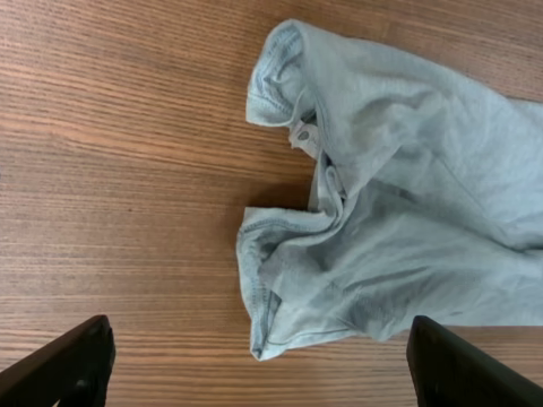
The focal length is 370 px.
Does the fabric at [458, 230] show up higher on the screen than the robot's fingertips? Yes.
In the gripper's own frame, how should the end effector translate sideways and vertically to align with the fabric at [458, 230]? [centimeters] Move the gripper 14.4 cm to the right and 6.3 cm down.
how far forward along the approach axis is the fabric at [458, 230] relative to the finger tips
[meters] The fabric at [458, 230]: 0.164 m.
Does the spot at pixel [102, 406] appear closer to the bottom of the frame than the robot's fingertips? Yes.
